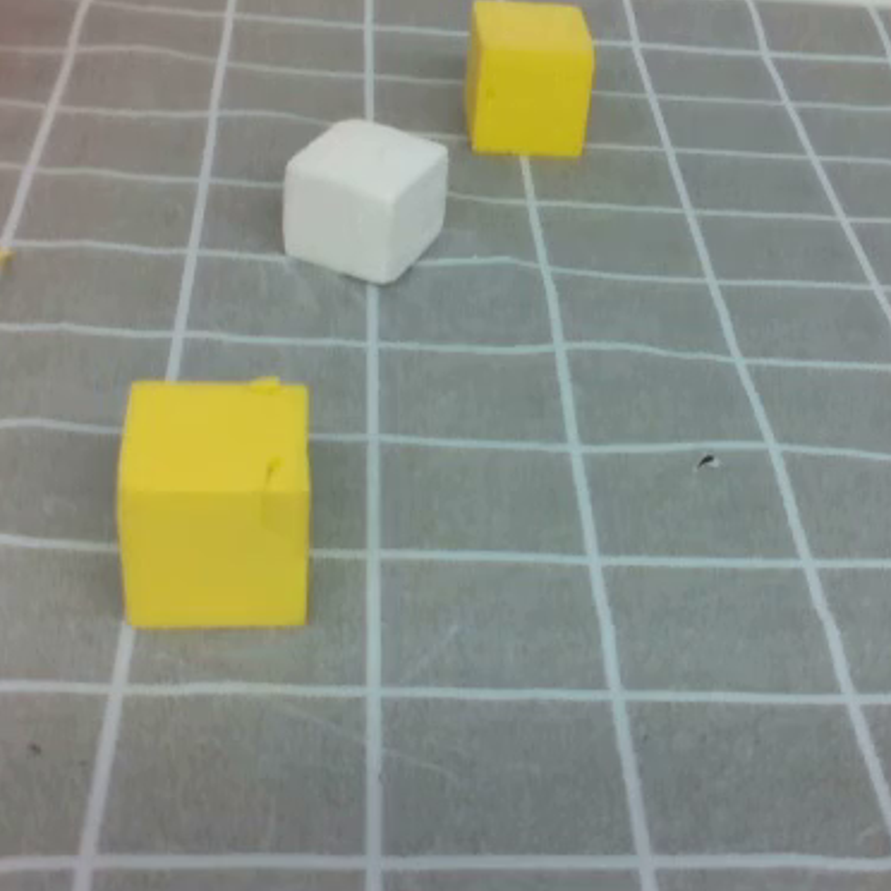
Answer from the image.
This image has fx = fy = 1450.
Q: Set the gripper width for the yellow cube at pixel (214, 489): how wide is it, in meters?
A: 0.03
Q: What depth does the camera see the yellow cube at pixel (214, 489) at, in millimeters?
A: 262
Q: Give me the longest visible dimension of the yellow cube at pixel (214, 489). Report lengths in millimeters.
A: 47
